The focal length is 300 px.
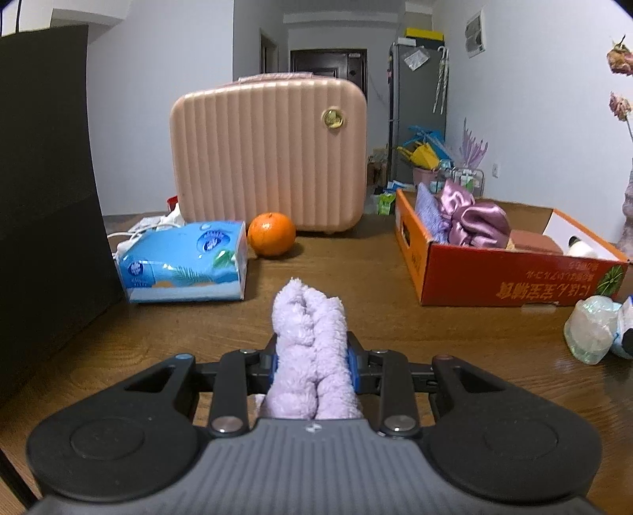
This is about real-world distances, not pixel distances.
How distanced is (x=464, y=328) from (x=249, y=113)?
1.240ft

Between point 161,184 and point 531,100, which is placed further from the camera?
point 161,184

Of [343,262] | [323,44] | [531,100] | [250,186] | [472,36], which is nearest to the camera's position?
[343,262]

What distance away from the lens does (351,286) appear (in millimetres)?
328

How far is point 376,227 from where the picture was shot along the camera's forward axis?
492 mm

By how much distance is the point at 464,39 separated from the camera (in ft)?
5.453

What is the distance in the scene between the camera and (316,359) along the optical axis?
0.364 feet

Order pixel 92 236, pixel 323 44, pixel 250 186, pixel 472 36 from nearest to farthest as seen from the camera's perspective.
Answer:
1. pixel 92 236
2. pixel 250 186
3. pixel 472 36
4. pixel 323 44

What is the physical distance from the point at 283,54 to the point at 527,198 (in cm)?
393.5

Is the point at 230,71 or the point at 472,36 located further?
the point at 230,71

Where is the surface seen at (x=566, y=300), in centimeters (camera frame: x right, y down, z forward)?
(30.6, 4.2, 26.3)

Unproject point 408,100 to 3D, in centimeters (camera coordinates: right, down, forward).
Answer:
(89.9, -160.1, 245.5)

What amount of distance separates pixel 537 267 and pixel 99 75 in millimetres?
3840

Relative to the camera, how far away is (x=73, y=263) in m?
0.226

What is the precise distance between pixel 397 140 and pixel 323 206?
260.8 centimetres

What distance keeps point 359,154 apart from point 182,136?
0.268m

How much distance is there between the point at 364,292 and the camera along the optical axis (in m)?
0.317

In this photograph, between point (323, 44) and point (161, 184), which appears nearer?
point (161, 184)

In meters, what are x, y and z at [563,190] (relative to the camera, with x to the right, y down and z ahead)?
(1.051, -0.316, 0.897)

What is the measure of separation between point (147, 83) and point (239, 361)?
320.3cm

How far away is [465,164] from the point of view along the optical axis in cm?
207.2

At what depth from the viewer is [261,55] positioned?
8.975ft

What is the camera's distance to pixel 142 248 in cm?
28.2
